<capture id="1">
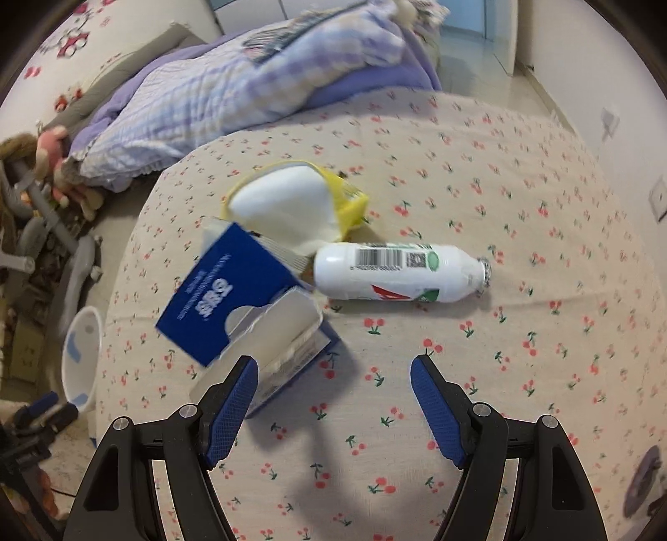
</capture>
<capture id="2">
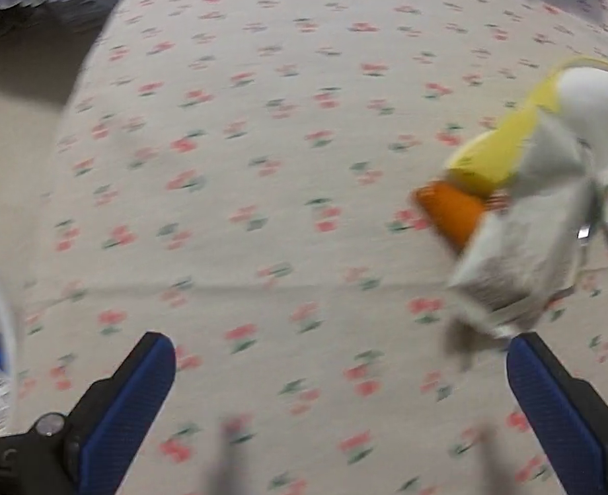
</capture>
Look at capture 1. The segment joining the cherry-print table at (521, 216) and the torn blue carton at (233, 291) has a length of twenty-five centimetres.
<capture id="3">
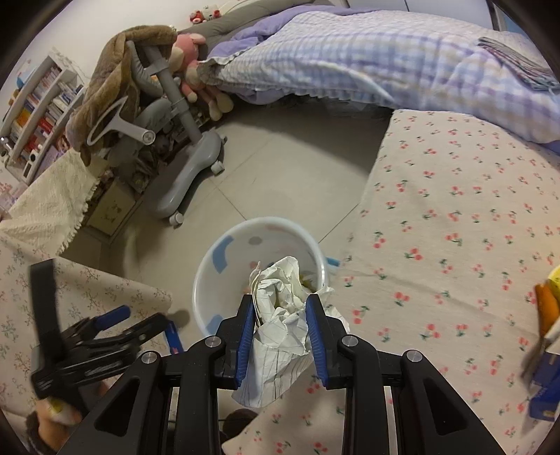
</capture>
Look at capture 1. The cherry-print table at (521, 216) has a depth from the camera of nineteen centimetres.
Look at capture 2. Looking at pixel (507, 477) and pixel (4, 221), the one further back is pixel (4, 221).
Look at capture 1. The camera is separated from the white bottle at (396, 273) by fifteen centimetres.
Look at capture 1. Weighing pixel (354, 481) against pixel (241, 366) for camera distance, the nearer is pixel (241, 366).
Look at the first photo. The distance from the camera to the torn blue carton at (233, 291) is fifteen centimetres.
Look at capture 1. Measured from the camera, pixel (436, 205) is twenty-one centimetres away.
